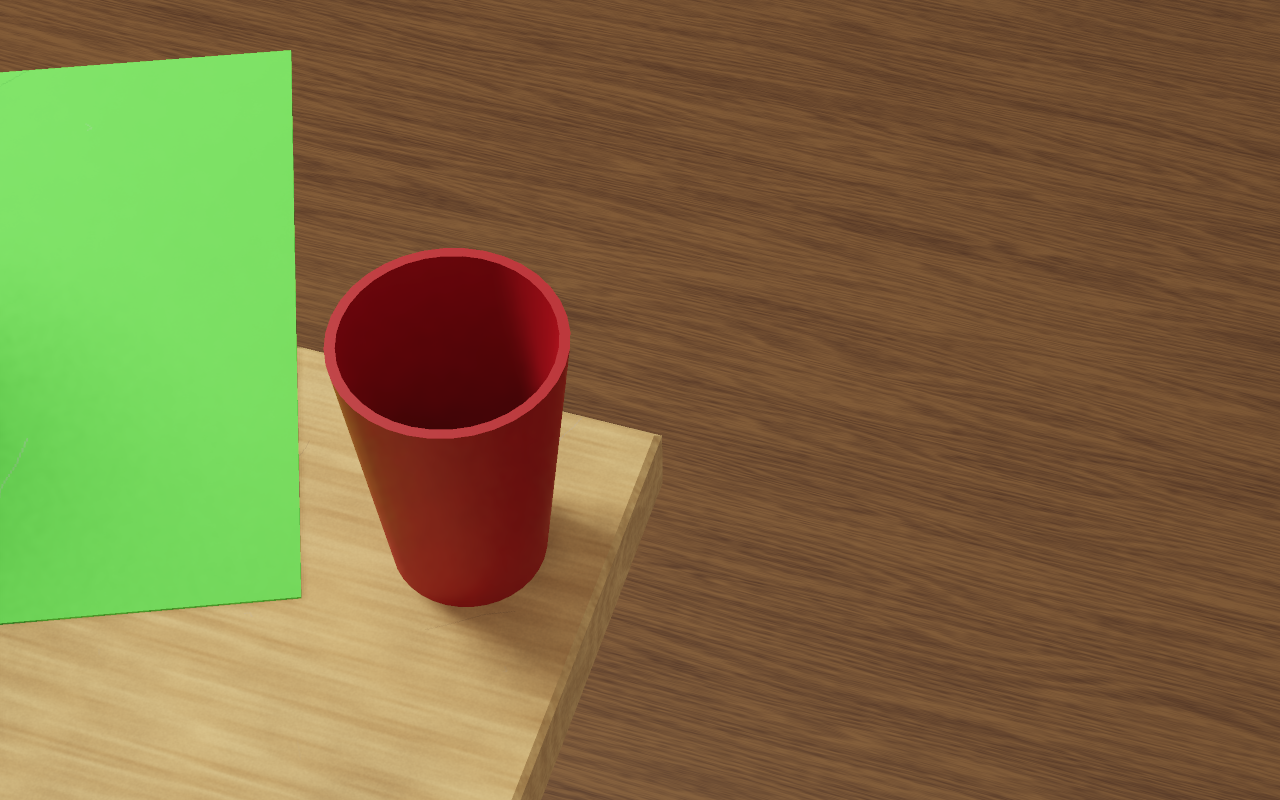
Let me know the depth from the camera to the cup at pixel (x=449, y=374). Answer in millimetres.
Roughly 730 mm.
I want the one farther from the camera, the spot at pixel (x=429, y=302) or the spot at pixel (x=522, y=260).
The spot at pixel (x=522, y=260).
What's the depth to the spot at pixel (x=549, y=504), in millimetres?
Roughly 725 mm.
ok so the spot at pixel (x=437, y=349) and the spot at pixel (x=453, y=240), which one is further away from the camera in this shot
The spot at pixel (x=453, y=240).
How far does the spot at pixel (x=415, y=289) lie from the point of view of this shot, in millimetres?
Roughly 703 mm.
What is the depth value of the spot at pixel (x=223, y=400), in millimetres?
Roughly 787 mm.
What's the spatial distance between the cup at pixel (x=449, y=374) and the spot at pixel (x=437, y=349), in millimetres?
Roughly 11 mm.
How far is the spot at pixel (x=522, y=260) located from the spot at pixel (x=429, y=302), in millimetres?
Roughly 961 mm.
